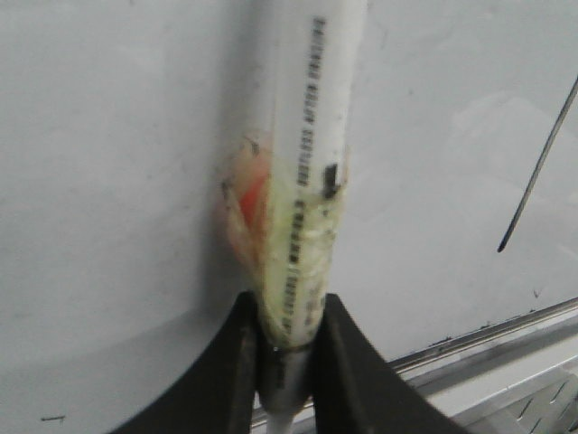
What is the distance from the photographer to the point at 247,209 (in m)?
0.103

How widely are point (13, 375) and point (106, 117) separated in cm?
6.8

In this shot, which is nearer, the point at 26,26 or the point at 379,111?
the point at 26,26

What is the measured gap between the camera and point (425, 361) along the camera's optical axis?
0.640ft

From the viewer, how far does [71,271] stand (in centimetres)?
10.1

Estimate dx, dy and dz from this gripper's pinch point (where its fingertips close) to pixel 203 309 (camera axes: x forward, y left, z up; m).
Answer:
(0.008, 0.023, 0.002)

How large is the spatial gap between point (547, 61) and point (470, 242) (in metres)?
0.067

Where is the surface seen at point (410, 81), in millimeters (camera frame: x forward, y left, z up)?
(118, -32, 31)

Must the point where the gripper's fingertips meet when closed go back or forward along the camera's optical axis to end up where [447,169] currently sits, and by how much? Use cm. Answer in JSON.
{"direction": "forward", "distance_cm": 2.6}

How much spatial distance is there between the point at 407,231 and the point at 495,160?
0.039 metres

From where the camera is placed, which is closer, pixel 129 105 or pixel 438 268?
pixel 129 105

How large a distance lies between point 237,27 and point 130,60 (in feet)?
0.073

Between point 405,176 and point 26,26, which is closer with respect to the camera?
point 26,26

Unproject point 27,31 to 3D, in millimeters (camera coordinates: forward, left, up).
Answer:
(76, 44, 28)

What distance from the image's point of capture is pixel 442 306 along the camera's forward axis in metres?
0.182

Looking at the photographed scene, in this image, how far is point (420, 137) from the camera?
0.130 metres

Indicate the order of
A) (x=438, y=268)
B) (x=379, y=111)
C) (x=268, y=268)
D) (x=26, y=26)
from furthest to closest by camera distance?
(x=438, y=268) → (x=379, y=111) → (x=268, y=268) → (x=26, y=26)

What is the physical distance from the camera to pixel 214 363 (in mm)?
80

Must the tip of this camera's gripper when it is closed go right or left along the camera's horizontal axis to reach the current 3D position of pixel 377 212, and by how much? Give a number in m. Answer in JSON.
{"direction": "right", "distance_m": 0.027}

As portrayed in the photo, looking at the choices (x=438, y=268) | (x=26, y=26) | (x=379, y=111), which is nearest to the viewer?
(x=26, y=26)

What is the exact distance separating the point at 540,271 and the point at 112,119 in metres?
0.199

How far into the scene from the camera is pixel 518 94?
0.141m

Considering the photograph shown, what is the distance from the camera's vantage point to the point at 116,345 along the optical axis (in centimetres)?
11.6

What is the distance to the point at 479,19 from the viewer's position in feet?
0.390

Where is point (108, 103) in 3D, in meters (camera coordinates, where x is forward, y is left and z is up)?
(0.086, 0.035, 0.018)

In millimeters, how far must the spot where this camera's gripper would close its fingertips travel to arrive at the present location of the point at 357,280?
41

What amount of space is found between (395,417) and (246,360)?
2.8 centimetres
